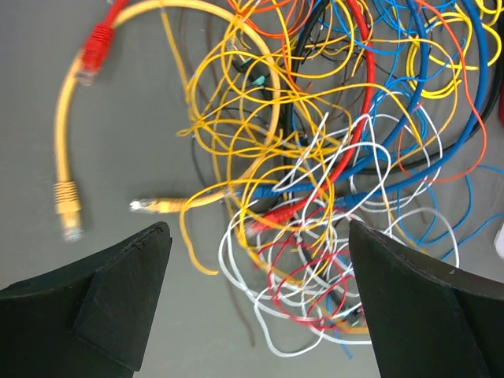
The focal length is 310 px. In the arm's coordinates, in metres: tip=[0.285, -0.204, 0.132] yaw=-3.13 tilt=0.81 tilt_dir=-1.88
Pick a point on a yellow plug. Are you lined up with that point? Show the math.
Yellow plug: pixel (65, 190)
Where the gripper would land if lowered vertically: (218, 198)
Offset right in the picture ≈ -0.112 m
Offset up in the picture ≈ 0.011 m
Picture right, in the arm's axes = (cos(yaw), sin(yaw)) = (cos(-3.13), sin(-3.13)) = (-1.000, -0.012)
Picture up, in the arm's axes = (-sin(yaw), cos(yaw)) = (0.012, -1.000)
Move = offset right × picture right + offset up × picture up = -0.112 × (-1.000, -0.012) + 0.011 × (0.012, -1.000) = (0.112, -0.010) m
Goal = tip + move = (0.285, -0.204) + (0.112, -0.010) = (0.397, -0.214) m
Length of the move = √(0.112² + (-0.010)²) = 0.112 m
Lined up (within 0.02 m)? 0.112 ≥ 0.02, so no
